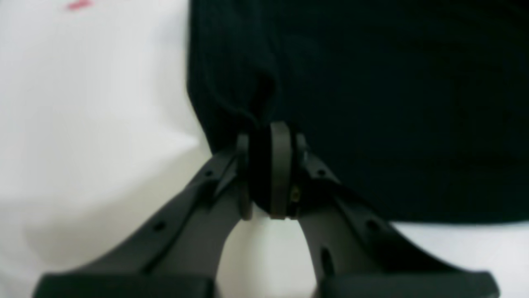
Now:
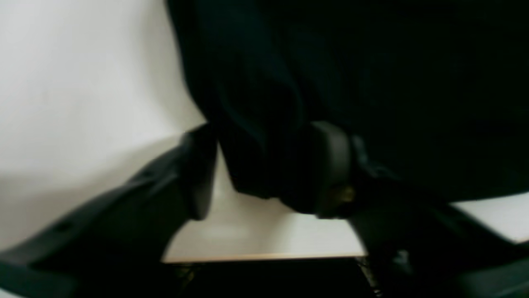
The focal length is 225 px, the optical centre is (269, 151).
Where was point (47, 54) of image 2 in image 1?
out of view
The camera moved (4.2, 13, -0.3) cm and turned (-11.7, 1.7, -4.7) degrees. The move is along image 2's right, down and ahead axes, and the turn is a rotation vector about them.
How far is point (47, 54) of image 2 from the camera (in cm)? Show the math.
In image 1: out of view, so can't triangulate
Depth by eye ~ 11.7 cm
